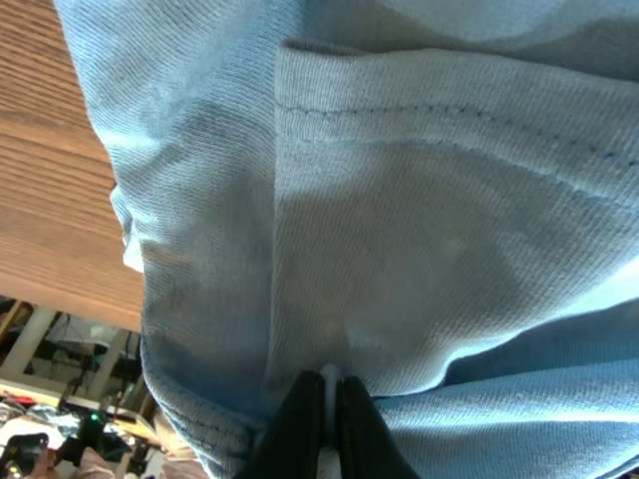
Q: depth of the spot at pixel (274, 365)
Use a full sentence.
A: The camera is separated from the spot at pixel (274, 365) by 12 cm.
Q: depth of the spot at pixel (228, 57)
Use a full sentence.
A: The camera is separated from the spot at pixel (228, 57) by 10 cm.
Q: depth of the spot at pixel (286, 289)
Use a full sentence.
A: The camera is separated from the spot at pixel (286, 289) by 12 cm.
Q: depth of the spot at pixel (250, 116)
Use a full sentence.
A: The camera is separated from the spot at pixel (250, 116) by 10 cm.
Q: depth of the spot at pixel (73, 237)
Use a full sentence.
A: The camera is separated from the spot at pixel (73, 237) by 22 cm.
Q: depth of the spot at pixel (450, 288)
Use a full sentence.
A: The camera is separated from the spot at pixel (450, 288) by 10 cm.
